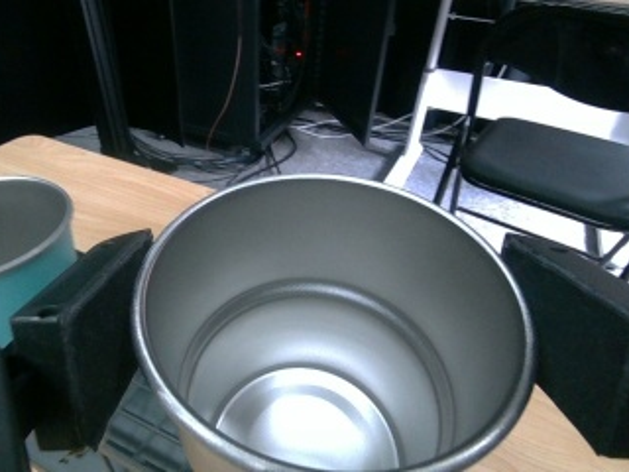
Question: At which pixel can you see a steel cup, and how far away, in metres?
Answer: (327, 325), 0.130 metres

